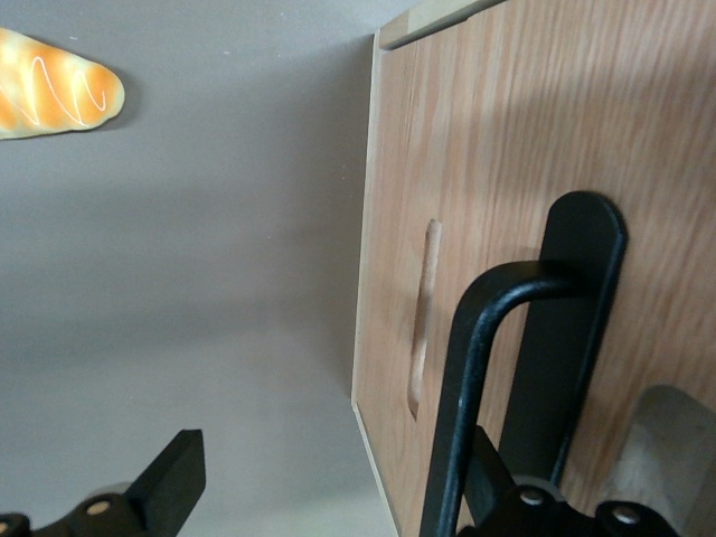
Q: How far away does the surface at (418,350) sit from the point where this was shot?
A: Around 26 cm
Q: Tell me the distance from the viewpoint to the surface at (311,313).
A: Around 39 cm
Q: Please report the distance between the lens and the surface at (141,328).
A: Around 36 cm
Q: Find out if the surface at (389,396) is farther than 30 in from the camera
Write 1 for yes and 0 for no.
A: 0
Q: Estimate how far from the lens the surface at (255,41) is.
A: Around 31 cm
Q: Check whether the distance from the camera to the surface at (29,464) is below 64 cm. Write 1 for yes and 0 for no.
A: 1
